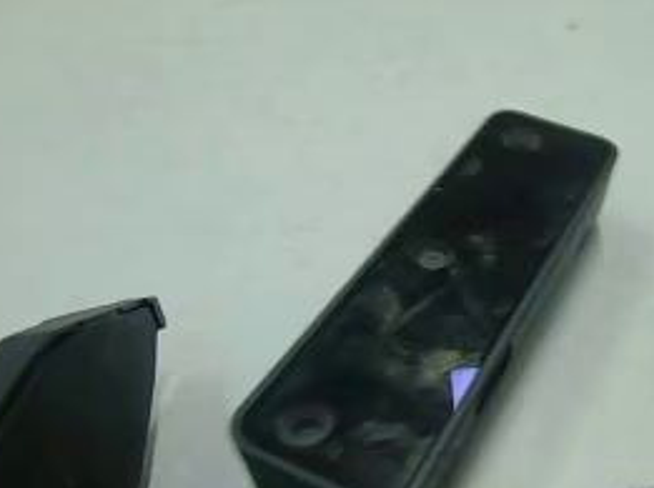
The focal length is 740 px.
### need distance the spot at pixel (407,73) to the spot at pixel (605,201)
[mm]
That's roughly 64 mm.

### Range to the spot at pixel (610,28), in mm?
The camera is 200 mm from the spot at pixel (610,28).

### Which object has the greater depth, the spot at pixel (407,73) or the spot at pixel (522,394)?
Probably the spot at pixel (407,73).

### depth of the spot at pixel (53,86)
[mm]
Depth: 196 mm.

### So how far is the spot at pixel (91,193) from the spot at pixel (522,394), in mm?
It comes to 97 mm.

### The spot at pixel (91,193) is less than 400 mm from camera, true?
yes

